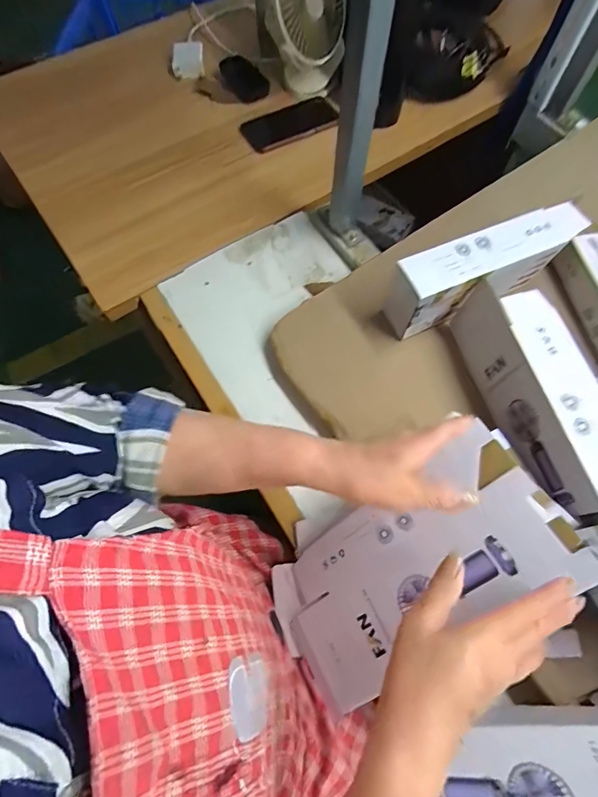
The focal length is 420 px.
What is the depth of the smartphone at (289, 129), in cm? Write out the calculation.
Opposite edges: (245, 141), (333, 107)
Physical span across the line of sight ≈ 15.6 cm
Span in pixels = sqrt((333 - 245)^2 + (141 - 107)^2) = 94 px
Distance from the camera = focal length * physical span / span in pixels = 420 * 15.6 / 94 = 69.7 cm
